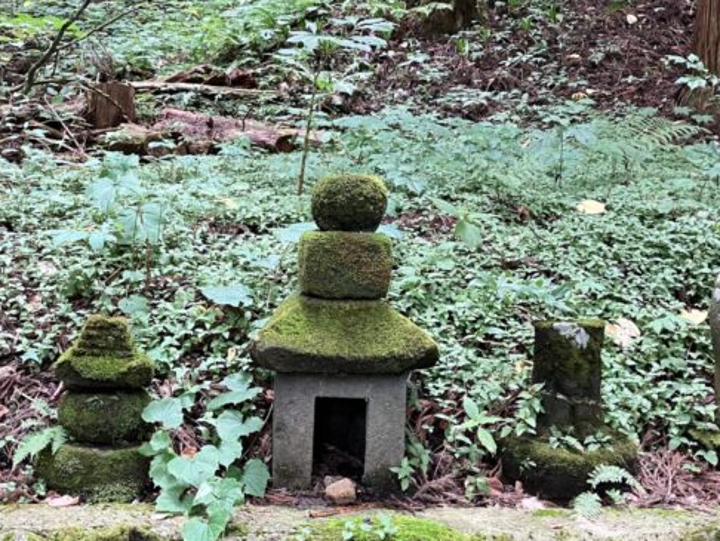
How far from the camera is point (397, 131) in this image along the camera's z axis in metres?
6.42

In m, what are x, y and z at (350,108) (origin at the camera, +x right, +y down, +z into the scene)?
(-0.11, -1.67, 8.08)

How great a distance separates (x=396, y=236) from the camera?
4.25 m

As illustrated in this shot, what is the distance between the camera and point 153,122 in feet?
23.9

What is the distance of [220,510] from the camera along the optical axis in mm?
2498

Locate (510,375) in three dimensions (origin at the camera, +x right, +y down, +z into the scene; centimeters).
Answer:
(66, 46, 347)

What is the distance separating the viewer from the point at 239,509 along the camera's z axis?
271 centimetres

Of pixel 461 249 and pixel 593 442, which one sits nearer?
pixel 593 442

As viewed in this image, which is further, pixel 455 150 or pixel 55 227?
pixel 455 150

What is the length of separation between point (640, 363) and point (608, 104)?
17.9ft

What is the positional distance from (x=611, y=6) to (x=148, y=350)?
368 inches

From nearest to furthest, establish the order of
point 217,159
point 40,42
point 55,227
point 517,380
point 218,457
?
point 218,457, point 517,380, point 55,227, point 217,159, point 40,42

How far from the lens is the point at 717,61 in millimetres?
8461

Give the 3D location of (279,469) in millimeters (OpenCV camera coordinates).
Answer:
(-315, 769, 2971)

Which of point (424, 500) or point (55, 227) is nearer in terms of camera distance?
point (424, 500)

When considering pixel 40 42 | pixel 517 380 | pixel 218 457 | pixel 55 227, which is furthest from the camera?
pixel 40 42

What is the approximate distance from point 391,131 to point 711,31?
13.9ft

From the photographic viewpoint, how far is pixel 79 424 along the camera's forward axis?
285cm

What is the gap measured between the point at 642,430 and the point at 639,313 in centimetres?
77

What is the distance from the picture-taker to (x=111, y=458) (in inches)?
112

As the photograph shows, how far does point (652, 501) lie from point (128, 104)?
5.83 m

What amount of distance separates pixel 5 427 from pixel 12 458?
0.16 metres

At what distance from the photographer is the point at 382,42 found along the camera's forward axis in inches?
181
